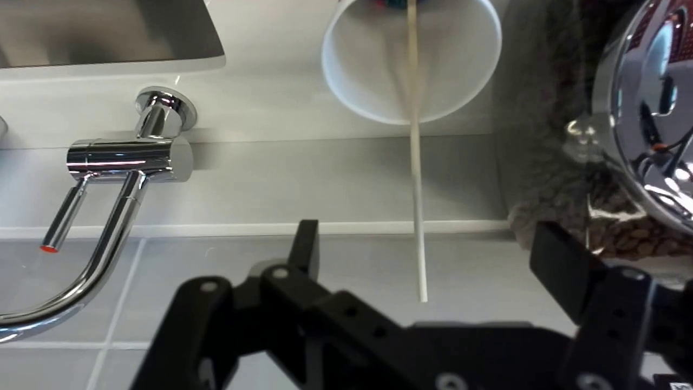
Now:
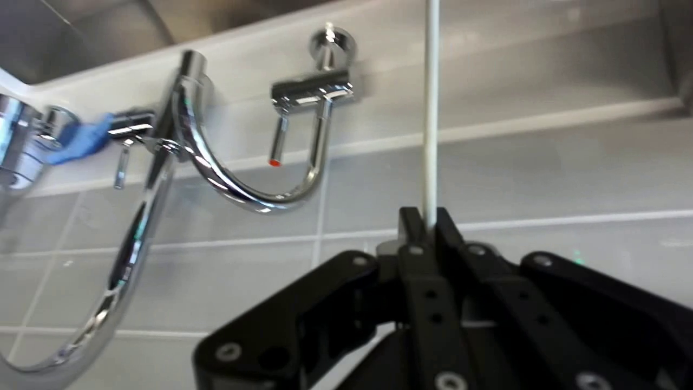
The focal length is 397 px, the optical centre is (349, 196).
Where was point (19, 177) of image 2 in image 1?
out of view
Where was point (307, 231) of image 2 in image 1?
[93, 335]
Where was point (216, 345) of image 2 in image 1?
on the gripper
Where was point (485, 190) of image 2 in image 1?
hidden
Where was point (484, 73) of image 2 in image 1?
[334, 164]
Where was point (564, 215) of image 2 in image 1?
hidden
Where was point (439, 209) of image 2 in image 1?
moved
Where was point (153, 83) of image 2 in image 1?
out of view
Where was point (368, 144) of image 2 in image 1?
[194, 228]
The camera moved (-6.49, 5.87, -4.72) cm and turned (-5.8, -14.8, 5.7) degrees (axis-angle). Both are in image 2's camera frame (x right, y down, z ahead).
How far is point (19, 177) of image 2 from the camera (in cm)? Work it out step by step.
Same point in image 1: out of view, so can't triangulate
Depth by eye ≈ 63.1 cm
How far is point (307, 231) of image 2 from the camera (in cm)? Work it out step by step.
Same point in image 1: (93, 335)
Lens distortion: small
Without the rotation = (93, 335) rotated by (5.8, 14.8, -5.7) degrees = (235, 295)
Parallax in x = 235 - 307 = -72 px
Pixels from centre = 235 - 349 = -114 px
Depth = (focal length × move right - pixels from centre × move ahead) / parallax = (397 × (-6.49) - (-114) × (-4.72)) / (-72) = (-2576.53 - 538.08) / (-72) = -3114.61 / (-72) = 43.3 cm
